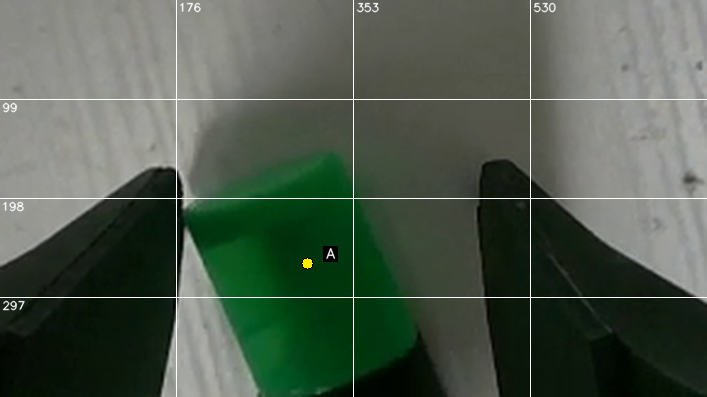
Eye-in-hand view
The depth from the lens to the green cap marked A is 14 cm.
